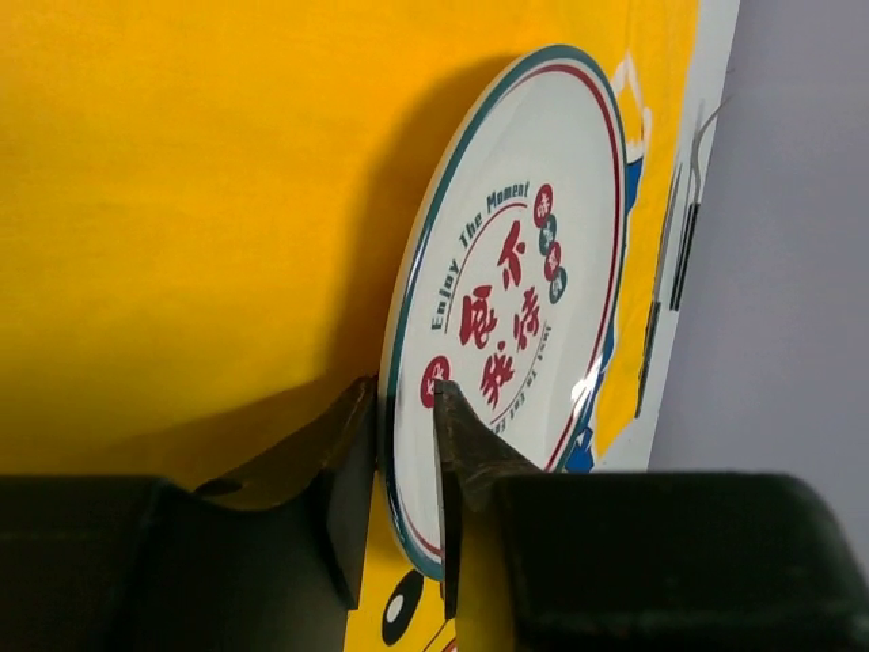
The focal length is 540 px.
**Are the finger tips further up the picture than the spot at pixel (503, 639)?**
Yes.

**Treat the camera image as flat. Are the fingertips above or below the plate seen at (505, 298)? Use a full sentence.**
The fingertips appear below the plate seen at (505, 298) in the camera image.

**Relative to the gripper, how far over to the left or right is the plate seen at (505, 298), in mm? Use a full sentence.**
In the left-right direction, the plate seen at (505, 298) is displaced from the claw by 38 millimetres to the right.

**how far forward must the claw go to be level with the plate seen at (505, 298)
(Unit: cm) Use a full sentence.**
The forward offset of the plate seen at (505, 298) from the gripper's fingertips along the tool axis is 6.5 centimetres.

